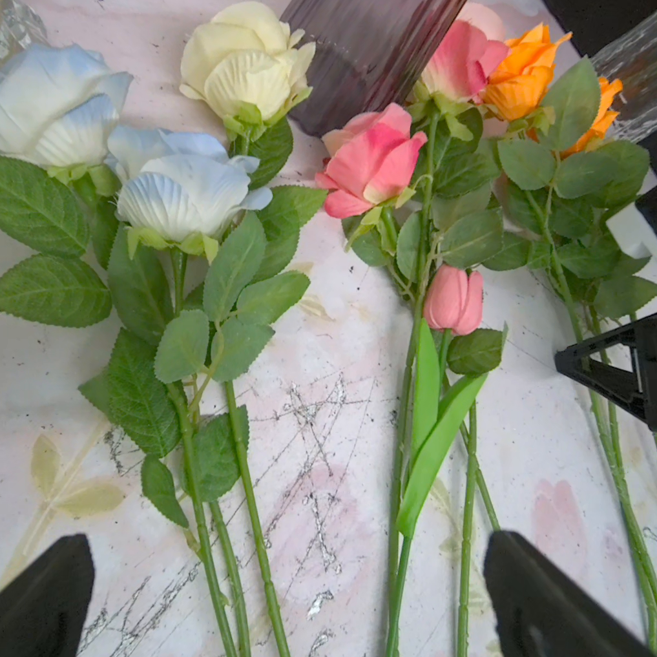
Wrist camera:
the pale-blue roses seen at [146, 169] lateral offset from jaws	Left by 6.5 centimeters.
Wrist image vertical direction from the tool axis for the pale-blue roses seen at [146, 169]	Up.
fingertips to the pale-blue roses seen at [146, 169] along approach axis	14.3 centimeters.
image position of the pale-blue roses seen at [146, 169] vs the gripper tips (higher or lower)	Higher.
